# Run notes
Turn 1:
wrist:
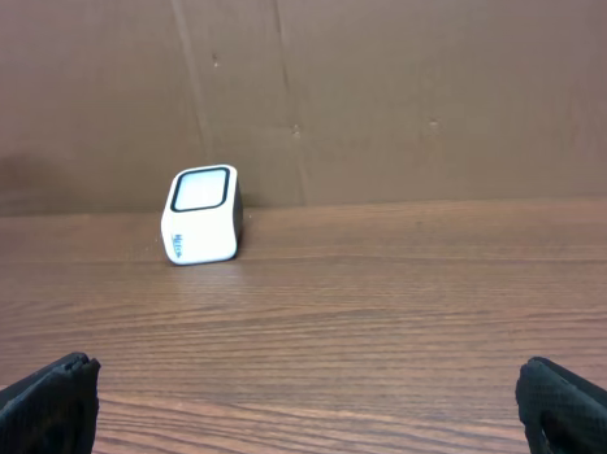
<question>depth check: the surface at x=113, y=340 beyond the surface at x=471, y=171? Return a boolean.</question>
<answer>false</answer>
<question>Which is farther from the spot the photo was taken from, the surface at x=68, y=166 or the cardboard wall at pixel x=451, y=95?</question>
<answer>the surface at x=68, y=166</answer>
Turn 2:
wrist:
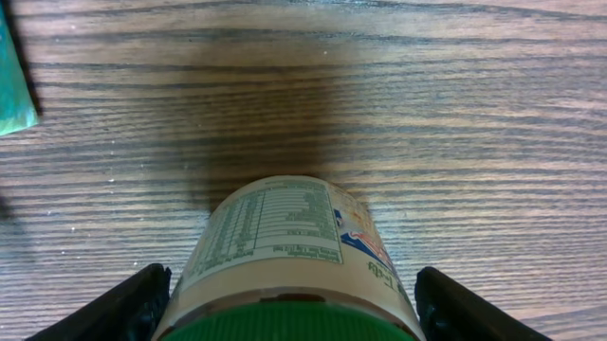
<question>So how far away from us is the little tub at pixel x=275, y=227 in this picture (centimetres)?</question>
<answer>7.5 centimeters</answer>
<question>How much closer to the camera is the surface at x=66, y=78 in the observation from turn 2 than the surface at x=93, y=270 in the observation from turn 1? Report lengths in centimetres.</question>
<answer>46.1 centimeters</answer>
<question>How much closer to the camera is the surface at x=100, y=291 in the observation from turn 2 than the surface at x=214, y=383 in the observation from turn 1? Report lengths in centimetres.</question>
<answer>21.9 centimeters</answer>
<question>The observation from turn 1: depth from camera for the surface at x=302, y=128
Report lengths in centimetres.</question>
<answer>60.6 centimeters</answer>
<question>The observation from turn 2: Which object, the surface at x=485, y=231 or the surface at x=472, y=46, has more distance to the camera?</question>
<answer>the surface at x=485, y=231</answer>
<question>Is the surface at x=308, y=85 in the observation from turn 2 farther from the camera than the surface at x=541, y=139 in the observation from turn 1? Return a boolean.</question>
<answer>false</answer>
